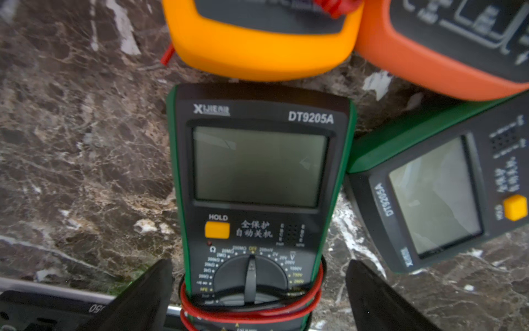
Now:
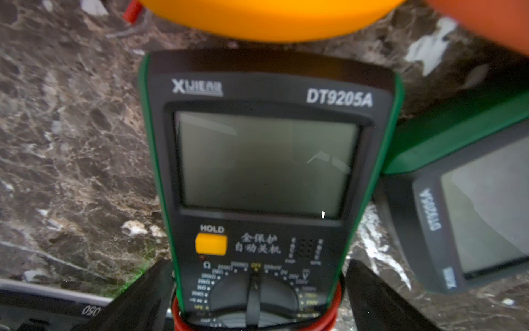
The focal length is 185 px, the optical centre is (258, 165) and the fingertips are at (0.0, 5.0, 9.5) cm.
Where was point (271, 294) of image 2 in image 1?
[265, 275]
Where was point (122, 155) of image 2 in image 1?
[141, 162]
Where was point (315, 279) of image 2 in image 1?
[300, 259]
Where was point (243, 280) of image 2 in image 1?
[242, 263]
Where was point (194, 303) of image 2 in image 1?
[200, 286]
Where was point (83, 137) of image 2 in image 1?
[110, 146]
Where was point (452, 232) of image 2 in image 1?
[403, 218]
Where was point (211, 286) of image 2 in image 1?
[215, 269]
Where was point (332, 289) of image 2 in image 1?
[315, 268]
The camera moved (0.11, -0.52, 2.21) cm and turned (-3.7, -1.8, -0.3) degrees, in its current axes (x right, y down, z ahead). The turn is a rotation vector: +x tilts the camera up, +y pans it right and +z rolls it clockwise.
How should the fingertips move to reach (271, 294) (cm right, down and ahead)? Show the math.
In image 1: (265, 275)
Lens distortion: small
With the camera's turn undone = (265, 275) rotated by (3.7, 1.8, 0.3) degrees = (270, 260)
Parallax in y = 260 − 294 = -34 px
Pixels from centre = 260 − 165 = 95 px
Depth = (focal length × move down − pixels from centre × move ahead) / parallax = (185 × (-0.52) − 95 × 2.21) / (-34) = (-96.2 − 209.95) / (-34) = -306.15 / (-34) = 9.0 cm
Right of the camera ≈ 0.7 cm
Down from the camera ≈ 5.9 cm
Offset = (right, down, depth) − fingertips = (0.7, 5.9, 9.0) − (0.0, 5.0, 9.5) = (0.7, 0.9, -0.5) cm
Between the fingers? yes
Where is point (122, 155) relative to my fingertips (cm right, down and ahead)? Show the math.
In image 1: (141, 162)
Lens distortion: small
With the camera's turn undone = (141, 162) rotated by (3.7, 1.8, 0.3) degrees = (149, 150)
Parallax in x = 149 − 122 = 27 px
Pixels from centre = 149 − 258 = -109 px
Depth = (focal length × move right − pixels from centre × move ahead) / parallax = (185 × 0.11 − (-109) × 2.21) / 27 = (20.35 − (-240.89)) / 27 = 261.24 / 27 = 9.7 cm
Right of the camera = (x − centre x) × depth / focal length = (122 − 258) × 9.7 / 185 = -7.1 cm
Down from the camera = (y − centre y) × depth / focal length = (155 − 165) × 9.7 / 185 = -0.5 cm
Offset = (right, down, depth) − fingertips = (-7.1, -0.5, 9.7) − (0.0, 5.0, 9.5) = (-7.1, -5.5, 0.2) cm
Between the fingers? no
